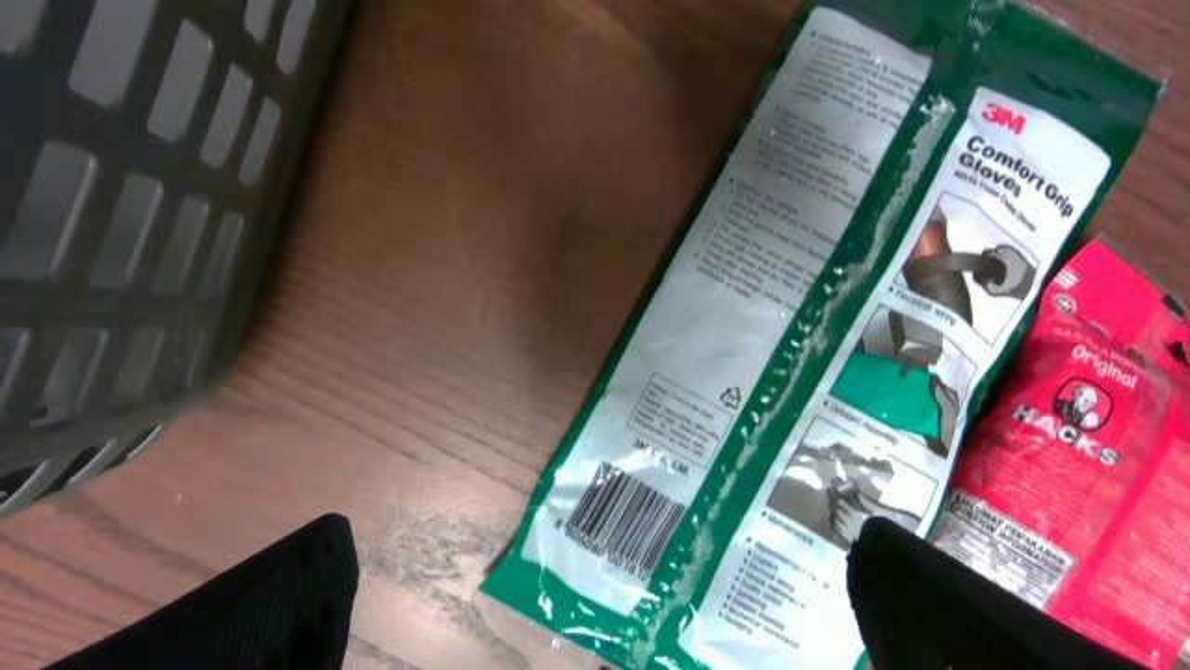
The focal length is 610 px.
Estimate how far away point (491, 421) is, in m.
0.236
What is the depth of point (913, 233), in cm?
22.2
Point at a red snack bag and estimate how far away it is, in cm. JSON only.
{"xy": [1064, 522], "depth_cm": 20.9}
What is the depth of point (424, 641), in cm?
23.3
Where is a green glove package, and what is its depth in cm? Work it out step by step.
Position in the image: (939, 131)
Edge pixels: (670, 253), (968, 418)
Size in pixels = sqrt((968 - 670)^2 + (418 - 253)^2) = 341 px
Actual size ≈ 12.7 cm
Depth = focal length * actual size / size in pixels = 610 * 12.7 / 341 = 22.7 cm
